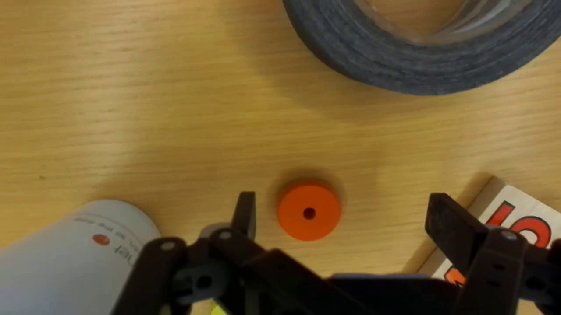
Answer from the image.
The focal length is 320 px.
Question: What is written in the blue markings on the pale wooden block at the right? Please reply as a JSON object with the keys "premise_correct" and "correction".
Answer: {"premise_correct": false, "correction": "The markings on the wooden block are red, not blue."}

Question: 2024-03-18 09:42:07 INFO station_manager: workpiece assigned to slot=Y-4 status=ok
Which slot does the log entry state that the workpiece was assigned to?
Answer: The log entry states that the workpiece was assigned to slot Y-4.

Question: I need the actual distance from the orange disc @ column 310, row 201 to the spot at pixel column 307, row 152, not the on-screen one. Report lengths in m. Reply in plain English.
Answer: From the orange disc @ column 310, row 201 to the spot at pixel column 307, row 152 it is 0.028 meters.

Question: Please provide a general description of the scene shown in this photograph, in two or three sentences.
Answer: The photograph shows a light wooden surface viewed from above, with the black fingers of a gripper reaching in from the lower edge. Between and beyond the fingers lies a small orange disc with a dark hole at its centre. A roll of dark tape, a white cylindrical object with printed text and a wooden block with red markings are partly visible around it.

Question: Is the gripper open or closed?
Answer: Open

